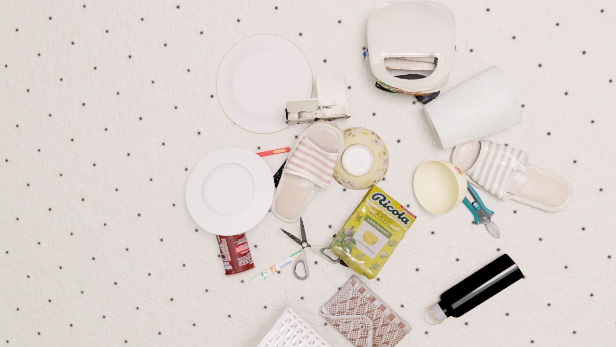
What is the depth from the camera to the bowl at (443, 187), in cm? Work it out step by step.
Edge pixels: (412, 186), (467, 186)
Real span parallel to the image plane ≈ 12.0 cm
Apparent span = 467 − 412 = 55 px
Focal length ≈ 440 px
Distance from the camera = focal length × real span ÷ apparent span = 440 × 12.0 ÷ 55 = 96.0 cm
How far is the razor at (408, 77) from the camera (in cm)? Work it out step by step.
Edge pixels: (376, 81), (432, 100)
Real span parallel to the image plane ≈ 13.0 cm
Apparent span = √((432 − 376)² + (100 − 81)²) = 59 px
Distance from the camera = focal length × real span ÷ apparent span = 440 × 13.0 ÷ 59 = 96.9 cm
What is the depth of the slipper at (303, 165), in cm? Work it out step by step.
Edge pixels: (329, 121), (285, 221)
Real span parallel to the image plane ≈ 24.1 cm
Apparent span = √((329 − 285)² + (221 − 121)²) = 109 px
Distance from the camera = focal length × real span ÷ apparent span = 440 × 24.1 ÷ 109 = 97.3 cm
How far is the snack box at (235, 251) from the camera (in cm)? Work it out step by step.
Edge pixels: (230, 235), (240, 273)
Real span parallel to the image plane ≈ 9.0 cm
Apparent span = √((240 − 230)² + (273 − 235)²) = 39 px
Distance from the camera = focal length × real span ÷ apparent span = 440 × 9.0 ÷ 39 = 101.5 cm
